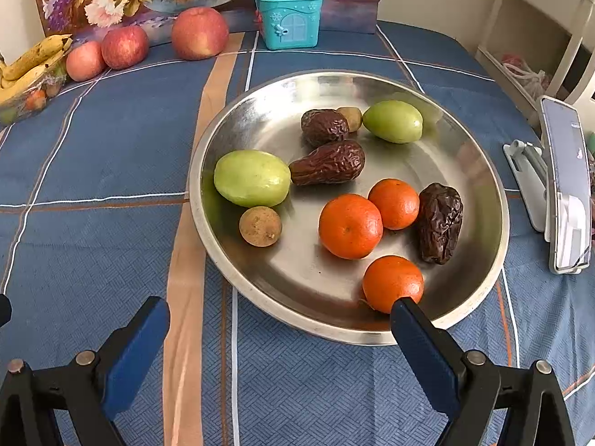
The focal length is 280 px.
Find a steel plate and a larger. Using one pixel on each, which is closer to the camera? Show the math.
Steel plate: pixel (234, 263), depth ≈ 14.2 cm
Larger: pixel (252, 178), depth ≈ 16.7 cm
Depths: 14.2 < 16.7
Closer to the camera: steel plate
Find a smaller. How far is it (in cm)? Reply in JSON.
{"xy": [392, 121], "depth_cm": 19.5}
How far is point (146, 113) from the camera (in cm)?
24.6
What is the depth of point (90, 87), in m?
0.295
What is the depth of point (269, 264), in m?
0.167
